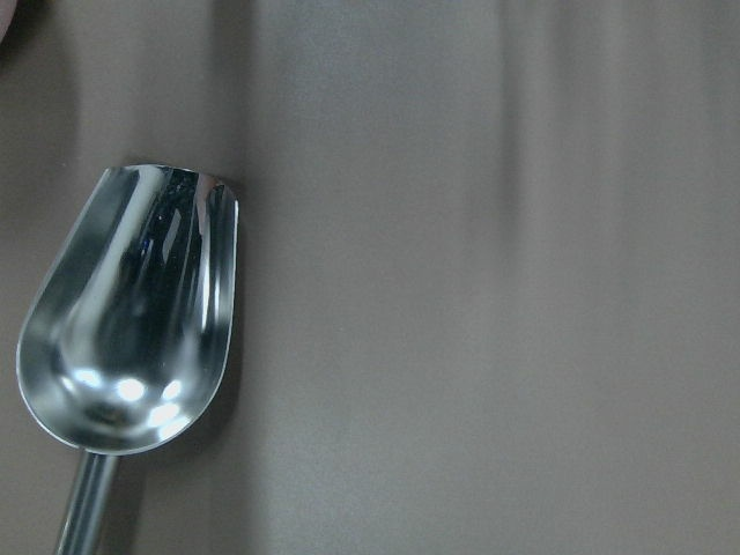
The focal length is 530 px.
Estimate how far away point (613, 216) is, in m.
0.31
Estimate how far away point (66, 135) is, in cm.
29.2
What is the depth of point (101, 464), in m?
0.25
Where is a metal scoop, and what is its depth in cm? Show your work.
Location: (124, 341)
Endpoints: (28, 312), (208, 402)
Size in the image = sqrt((208 - 28)^2 + (402 - 312)^2) = 201 px
Actual size: about 9.6 cm
Distance from the camera = focal length * actual size / size in the image = 530 * 9.6 / 201 = 25.3 cm
